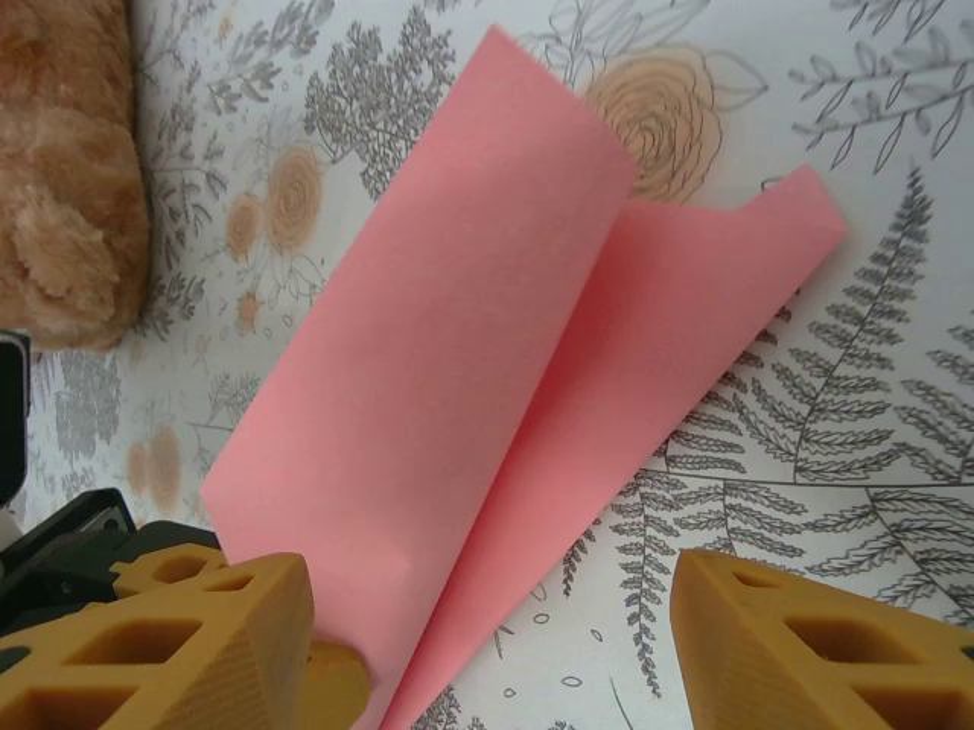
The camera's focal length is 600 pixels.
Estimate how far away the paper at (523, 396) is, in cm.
12.5
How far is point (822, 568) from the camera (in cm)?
10.7
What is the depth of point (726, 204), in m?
0.120
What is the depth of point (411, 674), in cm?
16.0
